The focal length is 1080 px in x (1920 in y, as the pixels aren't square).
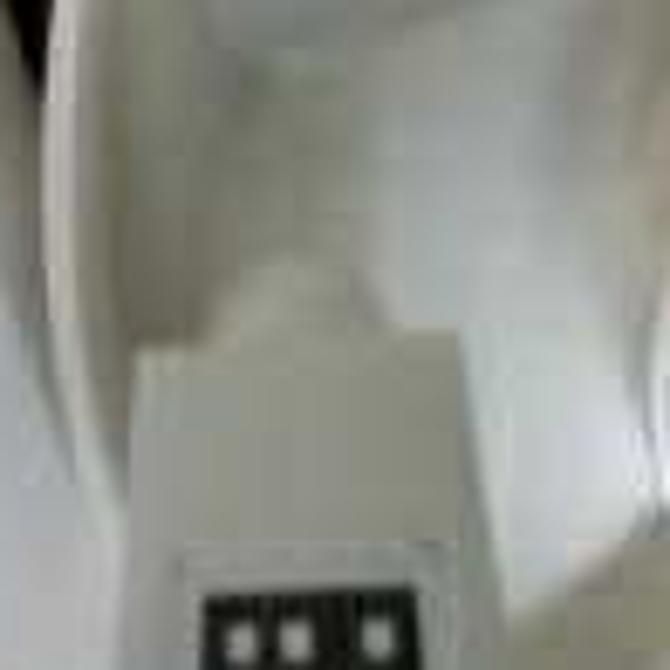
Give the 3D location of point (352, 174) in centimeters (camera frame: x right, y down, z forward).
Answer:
(0.2, -1.2, 14.3)

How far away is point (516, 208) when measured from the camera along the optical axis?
0.145m

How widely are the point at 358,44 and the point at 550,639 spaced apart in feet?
0.183

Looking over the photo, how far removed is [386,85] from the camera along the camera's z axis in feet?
0.464

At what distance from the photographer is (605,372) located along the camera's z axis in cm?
15.0

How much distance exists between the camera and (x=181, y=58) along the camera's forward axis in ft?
0.445

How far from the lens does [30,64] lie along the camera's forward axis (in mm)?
143

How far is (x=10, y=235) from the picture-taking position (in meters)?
0.124

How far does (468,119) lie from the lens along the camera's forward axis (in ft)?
0.468

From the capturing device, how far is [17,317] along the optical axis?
121mm

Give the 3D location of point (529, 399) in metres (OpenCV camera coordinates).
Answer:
(0.026, 0.005, 0.150)

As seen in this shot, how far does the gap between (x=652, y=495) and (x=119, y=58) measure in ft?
0.263

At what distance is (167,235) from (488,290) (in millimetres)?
43

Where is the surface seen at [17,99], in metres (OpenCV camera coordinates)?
(-0.041, -0.017, 0.136)

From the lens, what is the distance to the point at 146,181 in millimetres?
137
